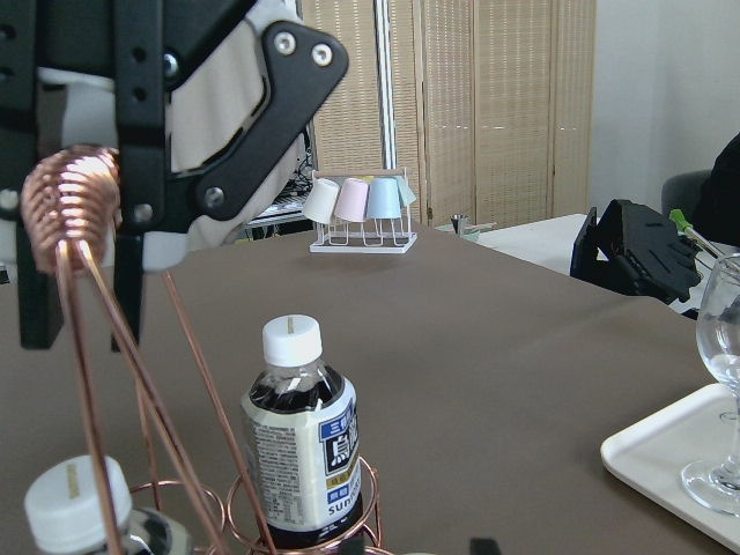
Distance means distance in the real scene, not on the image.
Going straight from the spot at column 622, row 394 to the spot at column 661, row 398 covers 3.9 centimetres.
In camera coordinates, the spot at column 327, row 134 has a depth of 192.7 centimetres.
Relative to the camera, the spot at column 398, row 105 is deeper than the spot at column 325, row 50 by 175.1 centimetres.
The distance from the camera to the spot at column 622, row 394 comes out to 58.7 centimetres.
